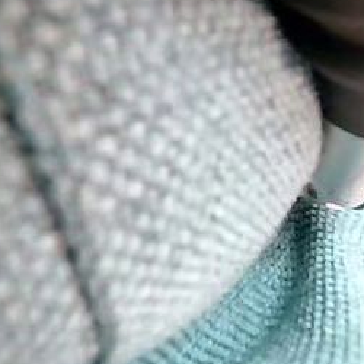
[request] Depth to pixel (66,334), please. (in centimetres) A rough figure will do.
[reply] 7 centimetres
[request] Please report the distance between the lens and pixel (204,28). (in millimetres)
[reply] 61 millimetres
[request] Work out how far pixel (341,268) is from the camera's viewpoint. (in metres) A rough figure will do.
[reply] 0.08 metres
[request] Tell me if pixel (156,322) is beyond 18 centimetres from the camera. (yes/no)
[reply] no
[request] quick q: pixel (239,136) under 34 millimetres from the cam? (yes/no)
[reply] no
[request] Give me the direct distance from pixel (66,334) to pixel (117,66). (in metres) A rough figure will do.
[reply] 0.04 metres
